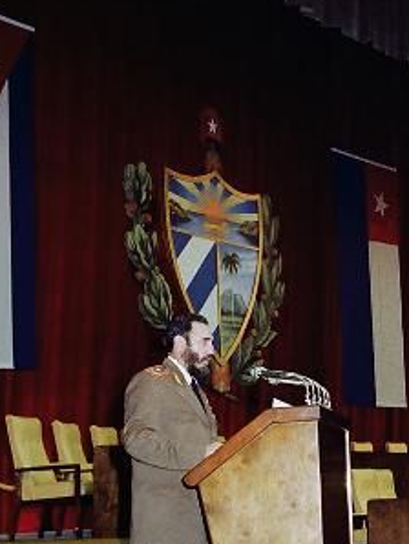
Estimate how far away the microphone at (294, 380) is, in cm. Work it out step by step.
Opposite edges: (247, 370), (331, 405)
Real span across the view ≈ 21.8 cm
Span in pixels = sqrt((331 - 247)^2 + (405 - 370)^2) = 91 px
Focal length ≈ 1140 px
Distance = focal length * real span / span in pixels = 1140 * 21.8 / 91 = 273.1 cm
